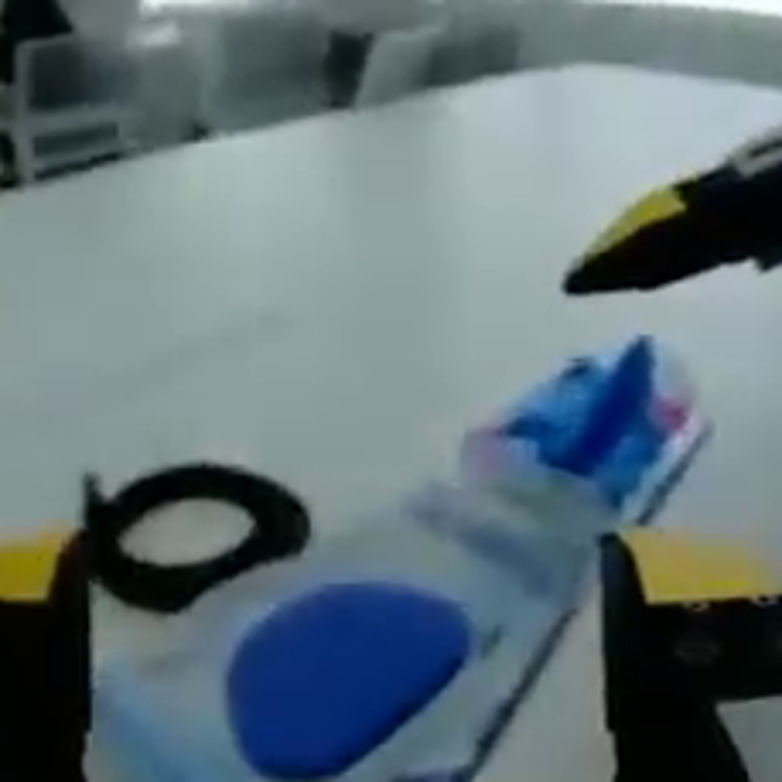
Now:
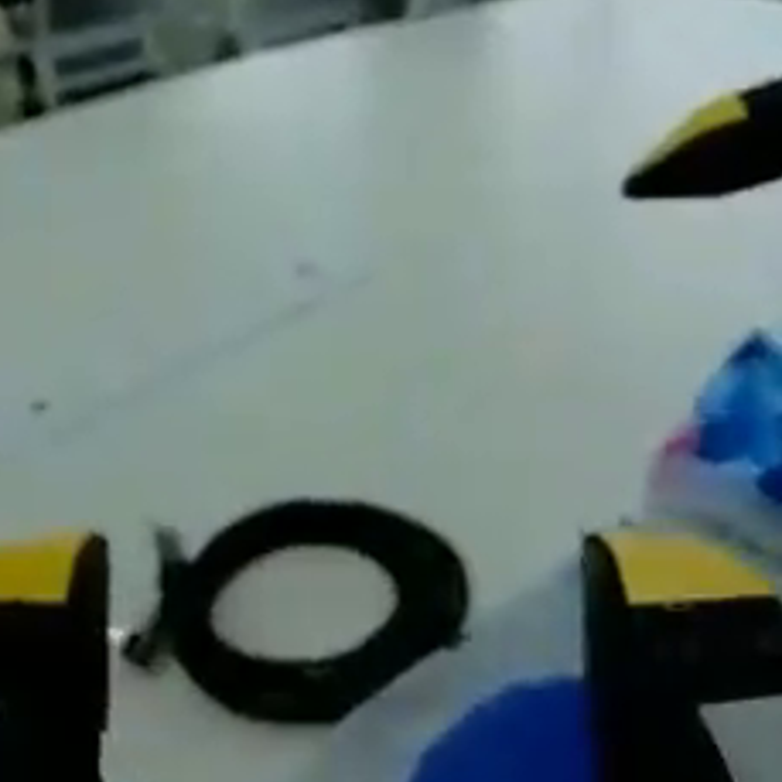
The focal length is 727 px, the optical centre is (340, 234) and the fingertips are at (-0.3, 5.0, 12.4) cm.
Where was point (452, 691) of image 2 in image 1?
[278, 588]
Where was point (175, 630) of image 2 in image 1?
[100, 562]
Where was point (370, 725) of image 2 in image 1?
[207, 609]
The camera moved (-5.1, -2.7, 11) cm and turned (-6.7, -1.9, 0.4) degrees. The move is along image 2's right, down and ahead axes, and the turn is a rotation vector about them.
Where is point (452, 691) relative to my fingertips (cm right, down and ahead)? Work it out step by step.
Same point in image 1: (278, 588)
Lens distortion: too large to triangulate
Estimated depth ~ 20.1 cm
Right of the camera ~ 3.6 cm
Down from the camera ~ 14.9 cm
Offset = (right, down, depth) - fingertips = (3.6, 14.9, 20.1) - (-0.3, 5.0, 12.4) = (3.9, 9.9, 7.7) cm
Would closing now pinch that exact spot? no
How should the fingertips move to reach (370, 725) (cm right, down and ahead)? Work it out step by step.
Same point in image 1: (207, 609)
Lens distortion: too large to triangulate
Estimated depth ~ 19.1 cm
Right of the camera ~ 0.9 cm
Down from the camera ~ 15.5 cm
Offset = (right, down, depth) - fingertips = (0.9, 15.5, 19.1) - (-0.3, 5.0, 12.4) = (1.2, 10.5, 6.7) cm
Would closing now pinch that exact spot? no
